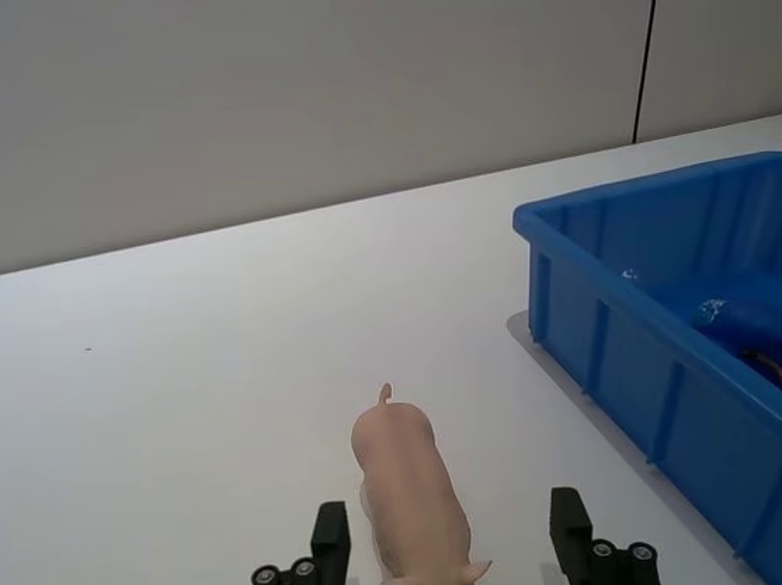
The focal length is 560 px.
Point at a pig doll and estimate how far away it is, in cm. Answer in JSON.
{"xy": [421, 529], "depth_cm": 15.4}
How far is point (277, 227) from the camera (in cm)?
43.4
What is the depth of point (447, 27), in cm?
44.3
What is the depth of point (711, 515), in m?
0.198
